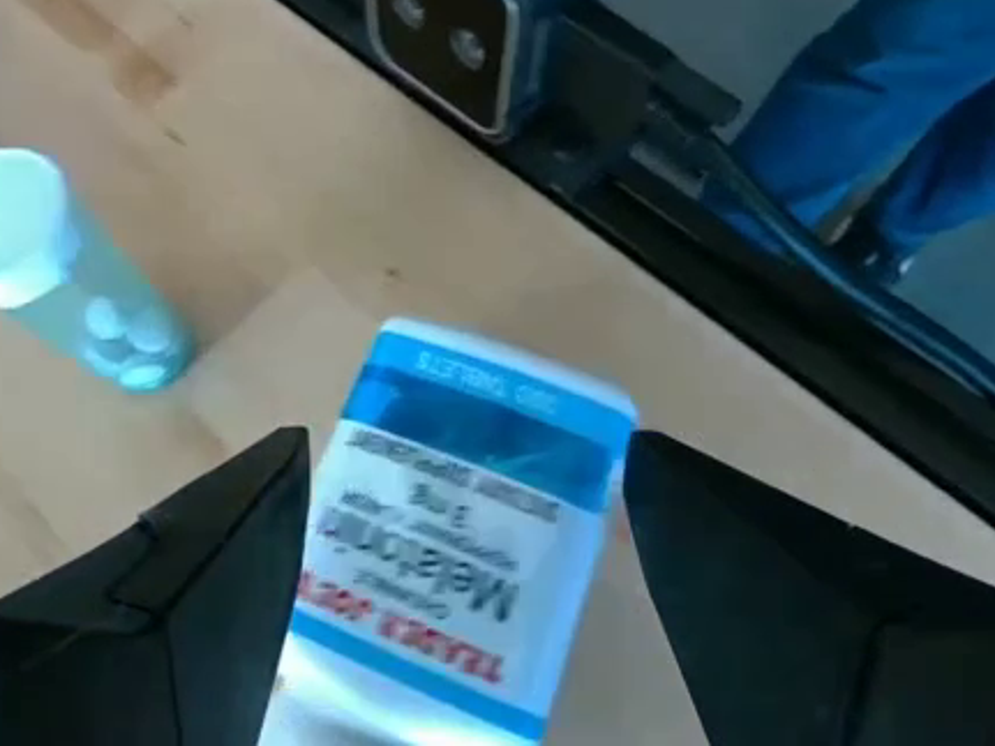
<question>State the gripper-frame displacement from the fingertips to the blue label near 458,520. (in inches) Format: JSON Count right and up and forward as positive.</question>
<answer>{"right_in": -0.1, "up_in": -0.5, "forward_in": 0.1}</answer>
